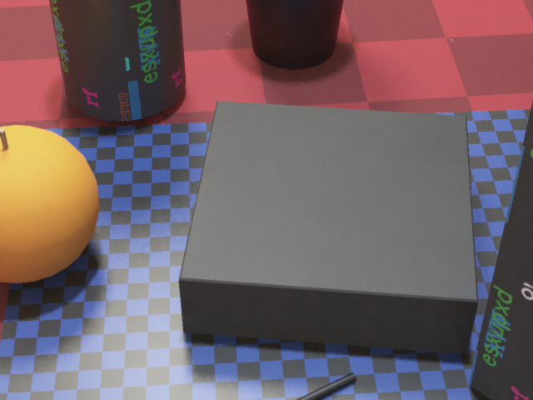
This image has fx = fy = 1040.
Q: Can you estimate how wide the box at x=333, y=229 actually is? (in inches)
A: 4.9 in
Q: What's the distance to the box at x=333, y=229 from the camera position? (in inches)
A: 17.8 in
